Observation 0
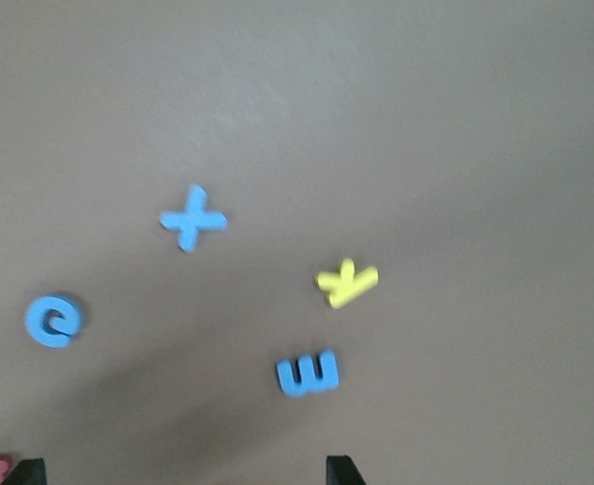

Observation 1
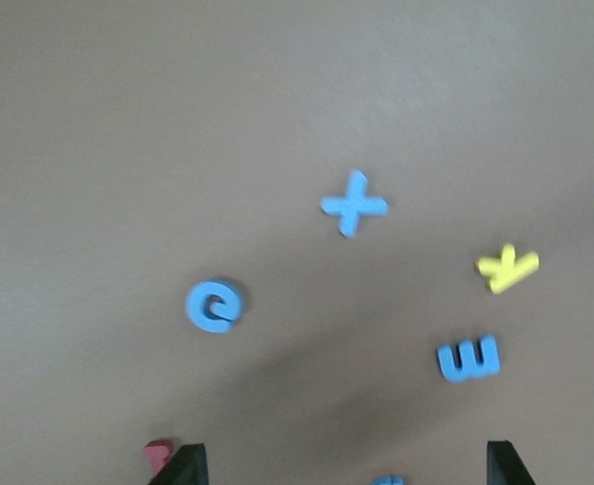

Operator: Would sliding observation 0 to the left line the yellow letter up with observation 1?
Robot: no
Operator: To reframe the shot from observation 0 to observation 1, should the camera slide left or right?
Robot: left
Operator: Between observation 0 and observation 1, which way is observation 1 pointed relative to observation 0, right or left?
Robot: left
